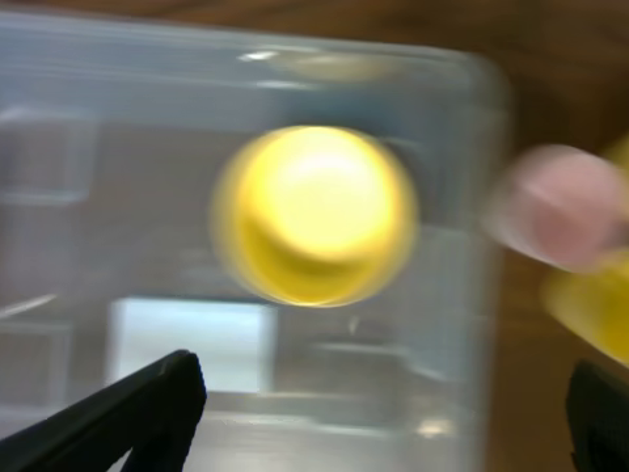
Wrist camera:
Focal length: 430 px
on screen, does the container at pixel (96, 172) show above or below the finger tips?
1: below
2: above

2

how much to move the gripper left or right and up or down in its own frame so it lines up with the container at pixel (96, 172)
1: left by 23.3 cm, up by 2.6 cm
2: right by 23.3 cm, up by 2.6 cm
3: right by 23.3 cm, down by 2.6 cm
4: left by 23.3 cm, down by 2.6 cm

4

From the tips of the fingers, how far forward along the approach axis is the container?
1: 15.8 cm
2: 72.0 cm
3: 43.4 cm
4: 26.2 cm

4

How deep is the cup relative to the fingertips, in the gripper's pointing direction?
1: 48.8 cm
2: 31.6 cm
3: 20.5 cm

3

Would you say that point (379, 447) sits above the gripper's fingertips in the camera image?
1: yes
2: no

2

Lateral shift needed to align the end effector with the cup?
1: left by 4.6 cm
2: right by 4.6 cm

1

